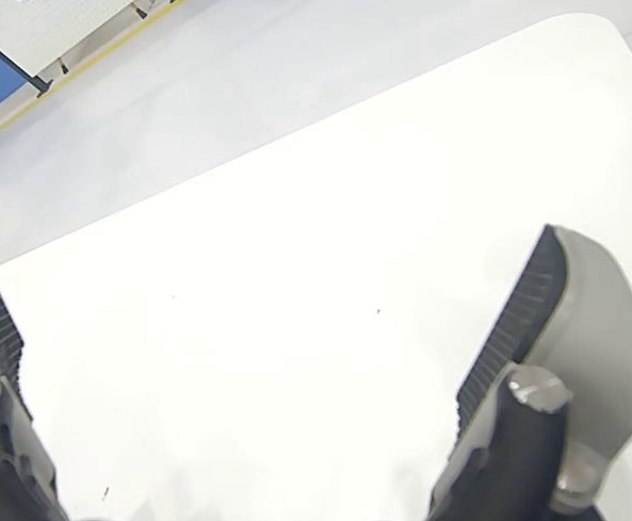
1. the camera and the spot at pixel (52, 282) more than 100 centimetres apart?
no
2. How far is the spot at pixel (85, 199) from where the picture was taken, in centimeters? Just the number.
241.9
3. i need the depth for the spot at pixel (362, 98)
[centimeters] Just the number.
171.5
4. How far off is the spot at pixel (469, 157) from whoever took this picture, in centimeters? Just the number.
46.7
5. i need the depth for the spot at pixel (4, 458)
[centimeters] Just the number.
7.3
6. How long would a straight line from the spot at pixel (362, 98) to the spot at pixel (85, 199) be, in centimeters? Just the number.
148.8
